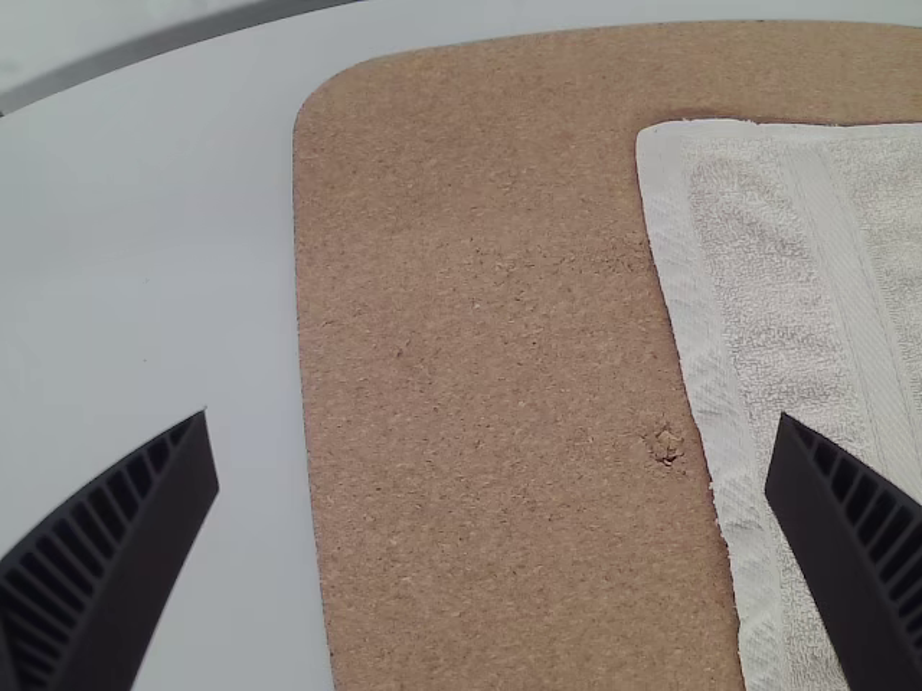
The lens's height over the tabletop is 0.260m.
